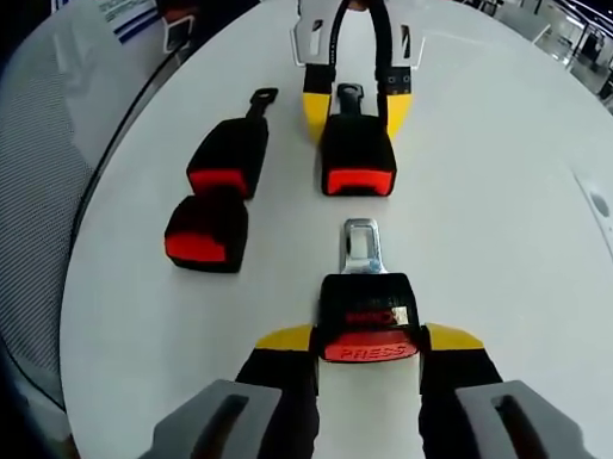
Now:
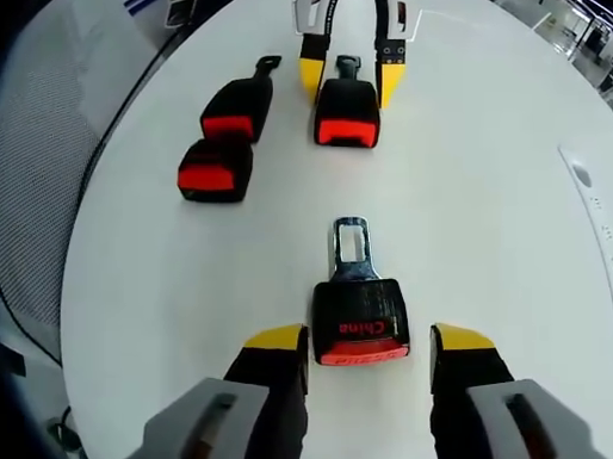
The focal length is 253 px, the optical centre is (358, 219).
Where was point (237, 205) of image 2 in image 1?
[233, 274]
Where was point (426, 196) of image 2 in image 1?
[450, 252]
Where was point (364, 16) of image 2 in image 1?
[363, 42]
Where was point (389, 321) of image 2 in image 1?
moved
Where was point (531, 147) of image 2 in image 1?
[551, 176]
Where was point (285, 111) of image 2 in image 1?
[284, 155]
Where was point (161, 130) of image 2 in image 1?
[150, 177]
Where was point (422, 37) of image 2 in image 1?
[427, 61]
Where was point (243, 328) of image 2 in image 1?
hidden
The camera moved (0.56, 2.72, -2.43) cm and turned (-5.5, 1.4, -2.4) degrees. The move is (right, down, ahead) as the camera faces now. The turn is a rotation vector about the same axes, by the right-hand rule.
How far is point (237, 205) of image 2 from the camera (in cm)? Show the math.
Match in image 1: (233, 274)
Lens distortion: too large to triangulate
Depth by eye: about 16.3 cm
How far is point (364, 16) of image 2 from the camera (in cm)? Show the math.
Match in image 1: (363, 42)
Lens distortion: too large to triangulate
Depth by eye: about 36.7 cm
